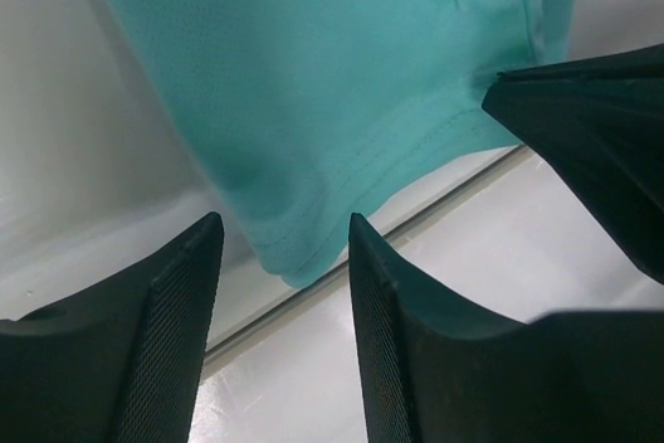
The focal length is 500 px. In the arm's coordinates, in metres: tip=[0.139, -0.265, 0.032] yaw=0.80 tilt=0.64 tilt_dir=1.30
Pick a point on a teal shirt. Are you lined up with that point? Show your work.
Teal shirt: at (315, 47)
Spot straight below the gripper: (258, 195)
Gap right in the image ≈ 0.024 m
Gap up in the image ≈ 0.044 m
Image right, in the arm's axes = (cos(yaw), sin(yaw)) = (cos(0.80), sin(0.80)) = (0.697, 0.717)
Image up, in the arm's axes = (-sin(yaw), cos(yaw)) = (-0.717, 0.697)
Move = gap right × image right + gap up × image up = 0.024 × (0.697, 0.717) + 0.044 × (-0.717, 0.697) = (-0.015, 0.048) m
Goal = tip + move = (0.139, -0.265) + (-0.015, 0.048) = (0.124, -0.217) m
Distance to move = √((-0.015)² + 0.048²) = 0.050 m
Lined up (within 0.02 m)? 0.050 ≥ 0.02, so no
